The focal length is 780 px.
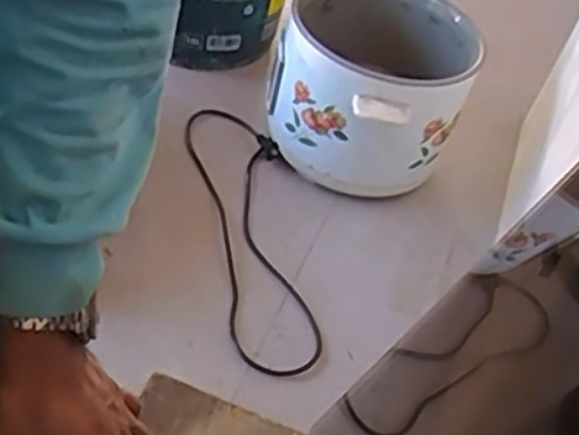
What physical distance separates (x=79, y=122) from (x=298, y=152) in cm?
58.0

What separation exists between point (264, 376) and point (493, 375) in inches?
12.92

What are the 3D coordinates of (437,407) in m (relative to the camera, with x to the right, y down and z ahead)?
(0.171, 0.219, 0.893)

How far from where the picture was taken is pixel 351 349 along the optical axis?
0.851 metres

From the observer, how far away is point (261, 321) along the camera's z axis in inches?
33.66

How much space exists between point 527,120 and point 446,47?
0.208m

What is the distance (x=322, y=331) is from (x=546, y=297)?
41.8 centimetres

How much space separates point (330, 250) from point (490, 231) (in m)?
0.238

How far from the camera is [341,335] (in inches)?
33.87

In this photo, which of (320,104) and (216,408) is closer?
(216,408)

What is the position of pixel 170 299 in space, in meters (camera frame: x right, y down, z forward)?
(-0.132, 0.091, 0.855)

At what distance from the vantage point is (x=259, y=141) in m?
1.056

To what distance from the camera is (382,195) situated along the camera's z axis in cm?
102.0

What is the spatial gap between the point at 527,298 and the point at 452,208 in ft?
0.564

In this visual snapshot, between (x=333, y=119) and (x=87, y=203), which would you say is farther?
(x=333, y=119)

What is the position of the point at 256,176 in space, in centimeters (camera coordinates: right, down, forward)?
(-4.4, -5.4, 102.2)

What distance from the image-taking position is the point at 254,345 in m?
0.829

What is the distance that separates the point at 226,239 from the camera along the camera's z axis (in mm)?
934

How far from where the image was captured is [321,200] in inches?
39.94

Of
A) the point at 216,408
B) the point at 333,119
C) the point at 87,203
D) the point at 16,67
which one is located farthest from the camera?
the point at 333,119

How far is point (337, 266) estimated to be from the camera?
3.080ft

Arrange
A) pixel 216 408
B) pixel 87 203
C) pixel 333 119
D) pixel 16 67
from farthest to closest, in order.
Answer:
1. pixel 333 119
2. pixel 216 408
3. pixel 87 203
4. pixel 16 67

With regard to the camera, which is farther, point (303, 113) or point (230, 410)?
point (303, 113)
